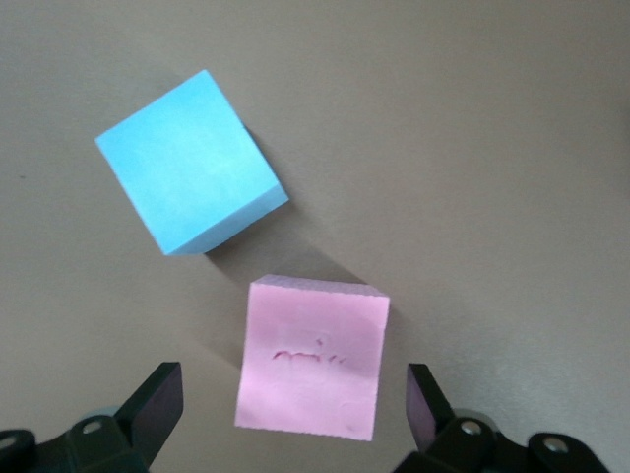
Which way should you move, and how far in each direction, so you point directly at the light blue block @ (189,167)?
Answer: left by 46 mm and up by 94 mm
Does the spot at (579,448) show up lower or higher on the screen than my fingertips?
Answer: lower
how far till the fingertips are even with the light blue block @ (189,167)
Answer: 10 mm
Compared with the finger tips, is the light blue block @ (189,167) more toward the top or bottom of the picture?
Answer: top
